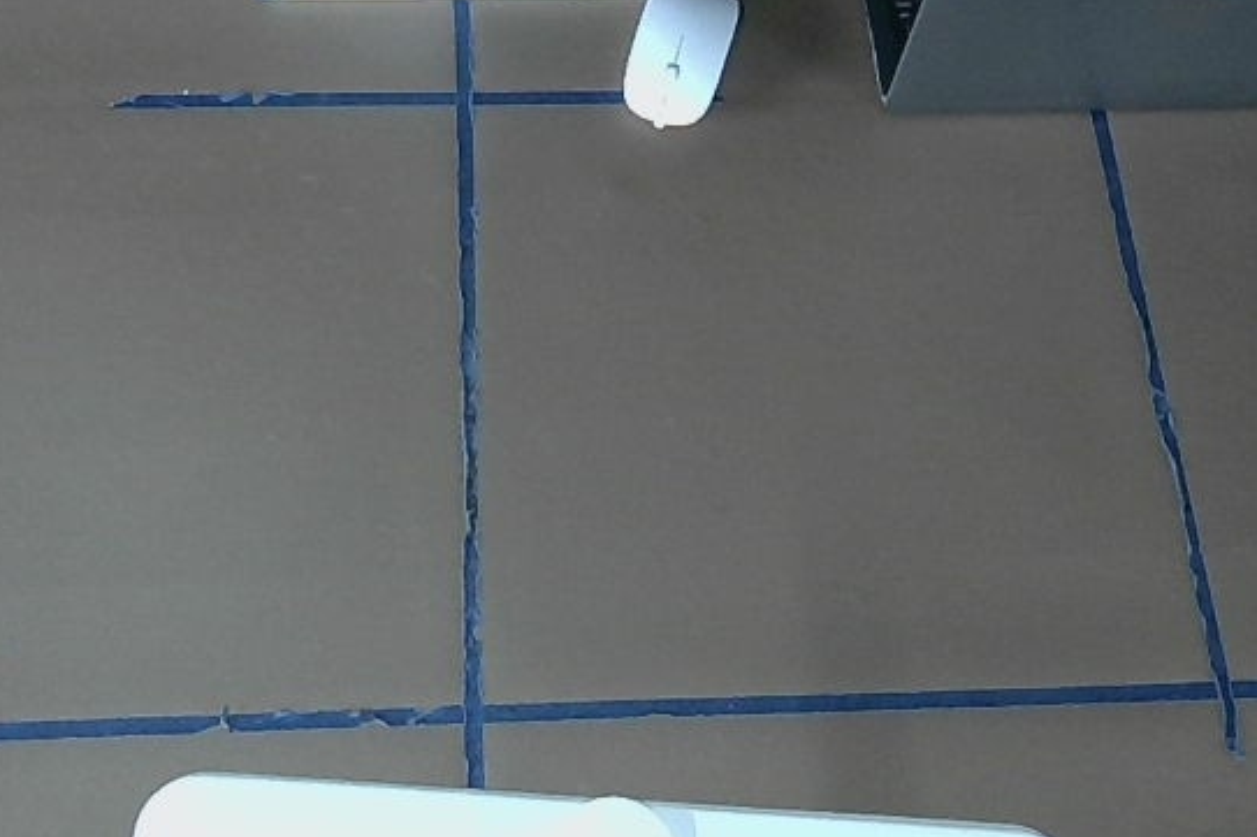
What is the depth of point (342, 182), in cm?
96.7
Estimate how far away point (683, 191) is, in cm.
97.6
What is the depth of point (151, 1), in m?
1.019
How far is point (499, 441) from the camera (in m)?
0.902
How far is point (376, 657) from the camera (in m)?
0.847
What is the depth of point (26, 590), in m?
0.852
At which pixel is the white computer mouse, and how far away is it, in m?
(680, 45), 0.992 m
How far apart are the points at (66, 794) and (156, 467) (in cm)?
18.6
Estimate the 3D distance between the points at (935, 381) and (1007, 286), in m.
0.086
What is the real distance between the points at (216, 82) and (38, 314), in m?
0.194
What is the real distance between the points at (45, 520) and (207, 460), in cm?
9.2
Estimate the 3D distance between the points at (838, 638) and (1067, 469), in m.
0.173
